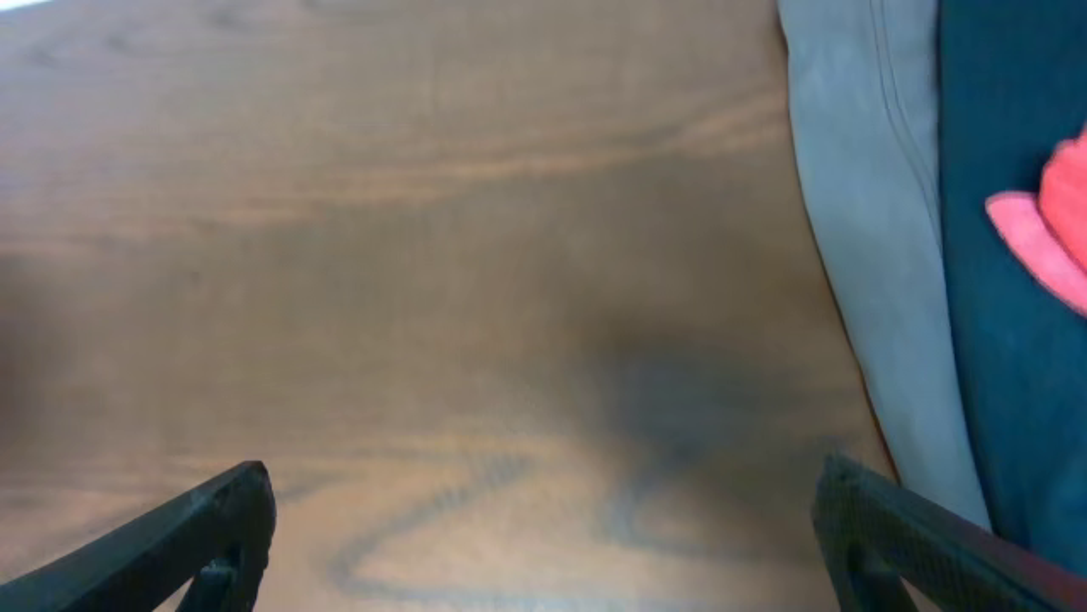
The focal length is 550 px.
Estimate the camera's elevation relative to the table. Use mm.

Approx. 282 millimetres

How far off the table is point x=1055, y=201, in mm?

Approx. 58 millimetres

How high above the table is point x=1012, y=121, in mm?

Approx. 37 millimetres

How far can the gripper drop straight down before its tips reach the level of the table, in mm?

Approx. 183 millimetres

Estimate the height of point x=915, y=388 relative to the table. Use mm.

Approx. 19 millimetres

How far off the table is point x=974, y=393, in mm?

Approx. 28 millimetres

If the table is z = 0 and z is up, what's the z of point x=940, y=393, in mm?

Approx. 20 millimetres

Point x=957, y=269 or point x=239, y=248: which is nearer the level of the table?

Point x=239, y=248

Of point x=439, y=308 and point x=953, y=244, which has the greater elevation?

Point x=953, y=244

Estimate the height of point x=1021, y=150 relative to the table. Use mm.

Approx. 40 millimetres

